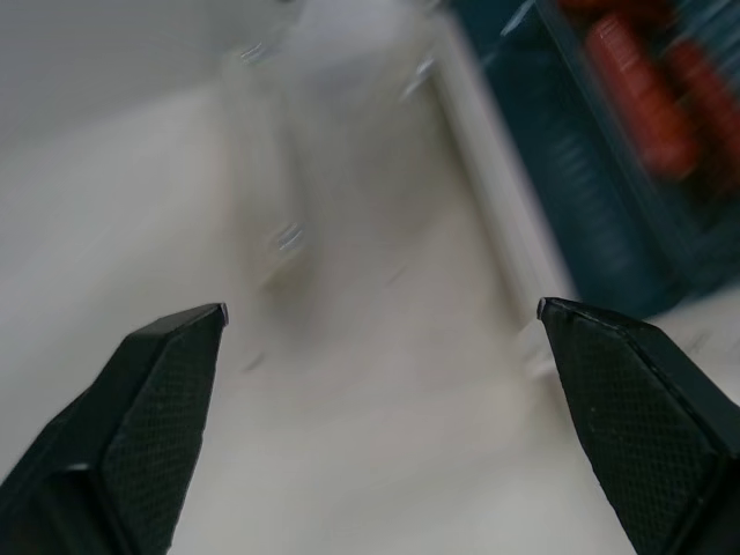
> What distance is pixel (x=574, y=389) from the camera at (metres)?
0.089
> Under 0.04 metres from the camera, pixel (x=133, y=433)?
No.
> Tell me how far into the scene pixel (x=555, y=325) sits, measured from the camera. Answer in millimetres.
97
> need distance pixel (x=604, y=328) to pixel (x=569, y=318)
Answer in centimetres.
1.2
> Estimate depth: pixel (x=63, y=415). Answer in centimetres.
6.2
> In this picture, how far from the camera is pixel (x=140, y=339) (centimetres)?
7.4
